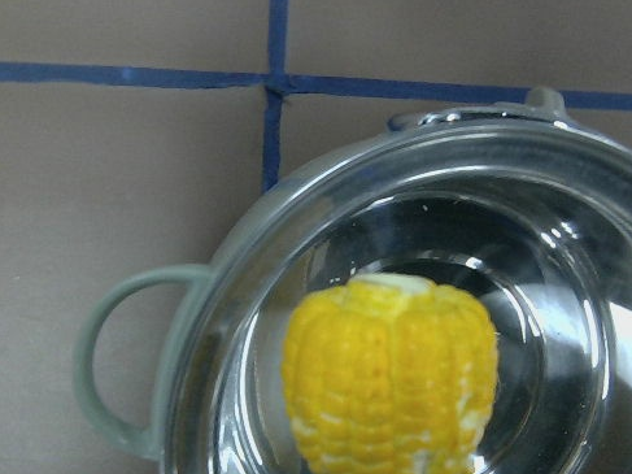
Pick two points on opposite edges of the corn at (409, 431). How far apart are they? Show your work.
Real size ≈ 4.2 cm
Edge pixels: (293, 431), (482, 431)
Size in the image = 482 - 293 = 189 px
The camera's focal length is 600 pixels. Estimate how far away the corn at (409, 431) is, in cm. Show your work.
Distance = focal length * real size / size in the image = 600 * 4.2 / 189 = 13.3 cm
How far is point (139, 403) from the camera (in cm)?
33.6
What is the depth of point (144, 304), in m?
0.329
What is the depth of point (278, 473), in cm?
29.2
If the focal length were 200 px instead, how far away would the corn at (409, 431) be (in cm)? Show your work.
Distance = focal length * real size / size in the image = 200 * 4.2 / 189 = 4.4 cm
